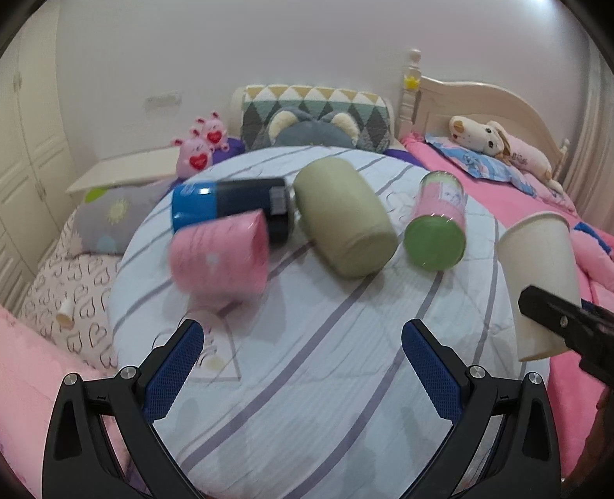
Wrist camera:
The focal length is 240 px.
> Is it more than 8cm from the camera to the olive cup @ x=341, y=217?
yes
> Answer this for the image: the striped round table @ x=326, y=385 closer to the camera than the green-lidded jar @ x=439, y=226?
yes
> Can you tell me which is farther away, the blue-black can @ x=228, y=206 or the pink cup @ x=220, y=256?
I'd go with the blue-black can.
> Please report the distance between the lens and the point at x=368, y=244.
Looks like 18.2cm.
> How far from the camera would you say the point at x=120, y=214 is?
Roughly 73.8cm from the viewpoint.
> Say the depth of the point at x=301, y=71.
Around 91.3cm.
